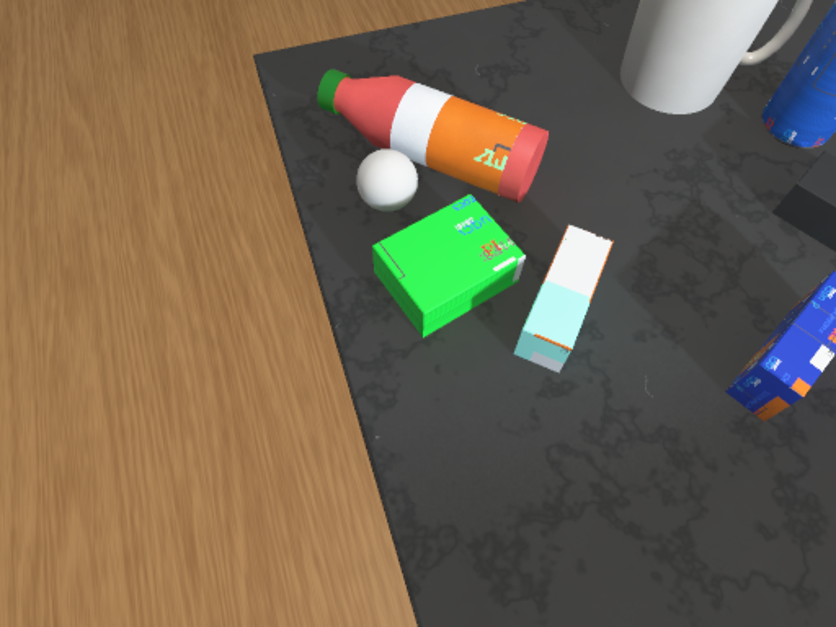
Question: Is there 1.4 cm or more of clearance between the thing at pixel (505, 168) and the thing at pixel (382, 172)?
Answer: nope

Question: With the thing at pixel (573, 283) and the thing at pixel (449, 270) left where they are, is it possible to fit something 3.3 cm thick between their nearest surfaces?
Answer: nope

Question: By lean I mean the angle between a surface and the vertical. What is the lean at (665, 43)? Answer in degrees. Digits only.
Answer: 3

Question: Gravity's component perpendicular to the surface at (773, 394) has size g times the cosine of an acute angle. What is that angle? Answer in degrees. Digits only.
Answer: 90

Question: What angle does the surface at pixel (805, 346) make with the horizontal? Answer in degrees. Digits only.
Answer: 0

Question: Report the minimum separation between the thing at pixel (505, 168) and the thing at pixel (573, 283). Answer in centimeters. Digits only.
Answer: 4.3

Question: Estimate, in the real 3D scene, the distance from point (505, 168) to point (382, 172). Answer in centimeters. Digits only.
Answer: 8.2

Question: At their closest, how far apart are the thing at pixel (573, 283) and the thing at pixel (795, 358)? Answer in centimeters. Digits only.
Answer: 9.7

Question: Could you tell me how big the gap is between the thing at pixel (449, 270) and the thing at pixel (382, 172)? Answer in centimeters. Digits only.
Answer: 2.7

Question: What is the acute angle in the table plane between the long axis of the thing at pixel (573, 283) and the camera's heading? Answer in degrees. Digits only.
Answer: 24

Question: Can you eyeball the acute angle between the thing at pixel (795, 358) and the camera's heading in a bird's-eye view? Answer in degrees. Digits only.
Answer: 43

